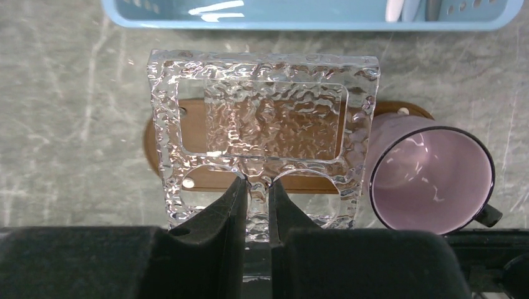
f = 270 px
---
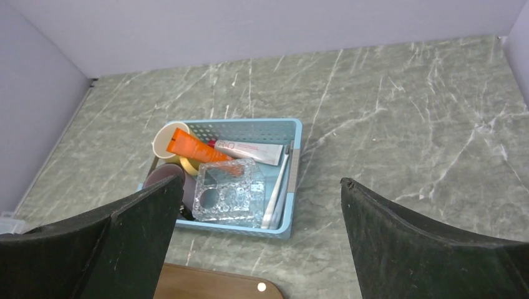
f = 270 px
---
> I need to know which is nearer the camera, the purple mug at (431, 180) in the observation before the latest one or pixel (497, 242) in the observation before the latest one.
purple mug at (431, 180) in the observation before the latest one
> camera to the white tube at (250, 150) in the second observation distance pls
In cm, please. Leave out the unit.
55.8
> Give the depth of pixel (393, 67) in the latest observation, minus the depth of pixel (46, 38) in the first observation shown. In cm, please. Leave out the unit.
32.5
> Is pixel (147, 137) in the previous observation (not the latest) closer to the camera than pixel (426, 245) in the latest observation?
no
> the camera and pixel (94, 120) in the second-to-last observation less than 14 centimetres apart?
no
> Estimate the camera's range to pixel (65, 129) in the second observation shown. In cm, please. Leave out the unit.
79.7
